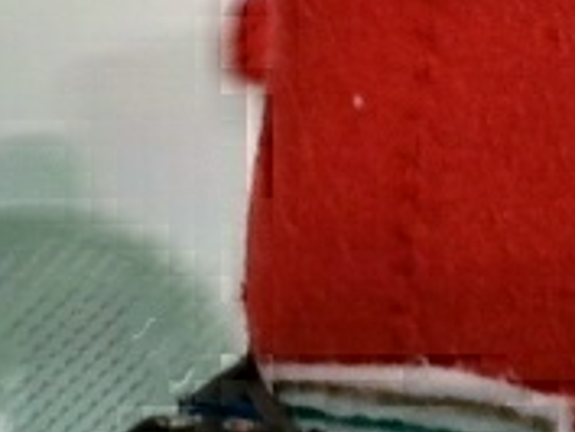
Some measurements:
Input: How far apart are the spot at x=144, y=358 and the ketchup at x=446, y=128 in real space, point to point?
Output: 294 mm
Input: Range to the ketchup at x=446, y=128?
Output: 142 mm
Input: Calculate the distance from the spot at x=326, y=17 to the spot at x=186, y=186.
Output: 283 mm
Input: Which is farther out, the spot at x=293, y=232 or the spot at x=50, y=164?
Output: the spot at x=50, y=164
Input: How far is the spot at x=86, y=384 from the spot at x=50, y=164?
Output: 94 mm
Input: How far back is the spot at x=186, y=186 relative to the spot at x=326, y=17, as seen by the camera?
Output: 278 mm
